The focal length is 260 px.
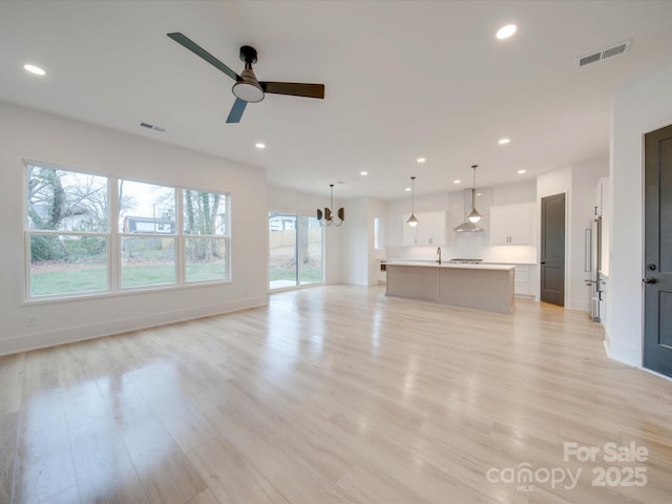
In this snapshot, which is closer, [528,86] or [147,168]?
[528,86]

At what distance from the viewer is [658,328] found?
8.89 ft

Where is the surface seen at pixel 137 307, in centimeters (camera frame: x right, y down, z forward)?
(-331, 92, 428)

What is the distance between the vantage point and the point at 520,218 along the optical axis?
22.6ft

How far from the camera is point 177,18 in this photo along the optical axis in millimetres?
2045

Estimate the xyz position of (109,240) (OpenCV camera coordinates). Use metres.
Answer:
(-3.58, -0.17, 4.07)

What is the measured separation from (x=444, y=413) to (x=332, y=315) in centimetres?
318

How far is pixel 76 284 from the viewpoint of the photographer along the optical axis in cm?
381

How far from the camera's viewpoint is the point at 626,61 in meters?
2.52

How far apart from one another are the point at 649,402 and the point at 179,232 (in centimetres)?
650

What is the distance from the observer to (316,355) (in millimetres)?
3203

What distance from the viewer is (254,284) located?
596 cm

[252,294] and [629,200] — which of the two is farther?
[252,294]

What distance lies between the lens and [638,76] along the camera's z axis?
275 centimetres

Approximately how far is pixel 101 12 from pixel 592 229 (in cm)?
746

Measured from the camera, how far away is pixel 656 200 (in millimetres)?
2719

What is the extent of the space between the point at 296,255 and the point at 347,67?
6321mm

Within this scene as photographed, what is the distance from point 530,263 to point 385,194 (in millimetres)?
4596

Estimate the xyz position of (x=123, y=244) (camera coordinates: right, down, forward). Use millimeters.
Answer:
(-3487, -129, 4223)

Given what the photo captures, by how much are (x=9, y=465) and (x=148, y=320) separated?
9.89ft

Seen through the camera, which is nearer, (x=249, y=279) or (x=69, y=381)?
(x=69, y=381)

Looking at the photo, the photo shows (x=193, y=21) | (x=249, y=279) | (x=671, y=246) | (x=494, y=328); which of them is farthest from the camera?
(x=249, y=279)

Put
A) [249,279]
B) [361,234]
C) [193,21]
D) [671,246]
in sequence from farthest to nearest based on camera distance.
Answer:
1. [361,234]
2. [249,279]
3. [671,246]
4. [193,21]
